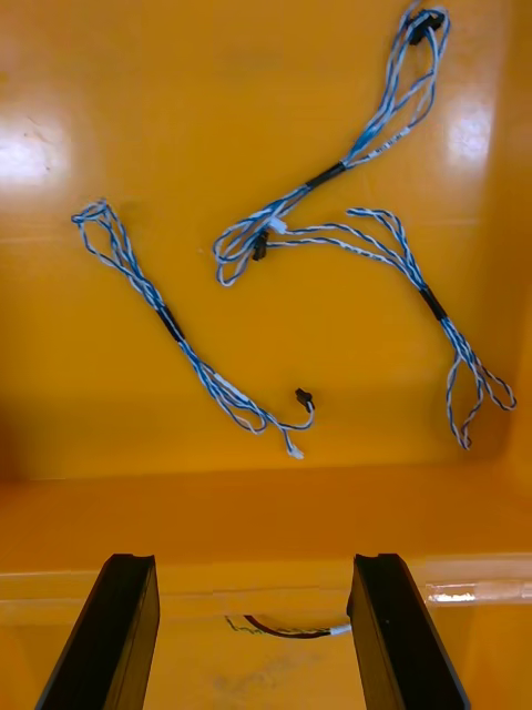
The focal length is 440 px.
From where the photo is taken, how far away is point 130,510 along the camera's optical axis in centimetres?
22.5

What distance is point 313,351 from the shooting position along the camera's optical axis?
227 millimetres

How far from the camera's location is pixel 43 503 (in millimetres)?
234

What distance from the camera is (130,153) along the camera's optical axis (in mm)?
196

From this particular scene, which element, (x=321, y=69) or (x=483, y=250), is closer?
(x=321, y=69)

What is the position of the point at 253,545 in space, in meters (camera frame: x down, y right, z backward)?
(0.088, -0.002, -0.201)

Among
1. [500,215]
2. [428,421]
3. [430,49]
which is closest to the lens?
[430,49]

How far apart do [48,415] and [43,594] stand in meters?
0.088

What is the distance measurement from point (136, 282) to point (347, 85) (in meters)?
0.129

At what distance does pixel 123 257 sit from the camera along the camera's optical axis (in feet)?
0.684

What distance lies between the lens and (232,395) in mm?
232

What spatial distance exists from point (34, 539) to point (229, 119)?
21.6 cm

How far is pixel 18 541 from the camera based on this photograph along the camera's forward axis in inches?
8.19

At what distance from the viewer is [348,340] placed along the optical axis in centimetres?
22.5

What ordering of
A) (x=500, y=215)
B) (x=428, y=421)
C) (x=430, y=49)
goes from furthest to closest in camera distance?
(x=428, y=421)
(x=500, y=215)
(x=430, y=49)

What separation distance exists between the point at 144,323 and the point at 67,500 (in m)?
0.106

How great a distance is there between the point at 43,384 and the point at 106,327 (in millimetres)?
49

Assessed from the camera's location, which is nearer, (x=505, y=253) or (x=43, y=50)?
(x=43, y=50)

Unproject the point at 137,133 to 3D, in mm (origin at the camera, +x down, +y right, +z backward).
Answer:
(-98, -53, -194)

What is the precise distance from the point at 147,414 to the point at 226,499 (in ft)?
0.204

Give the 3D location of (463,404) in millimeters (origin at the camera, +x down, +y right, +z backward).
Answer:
(27, 113, -237)

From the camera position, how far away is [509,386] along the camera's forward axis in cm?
23.4
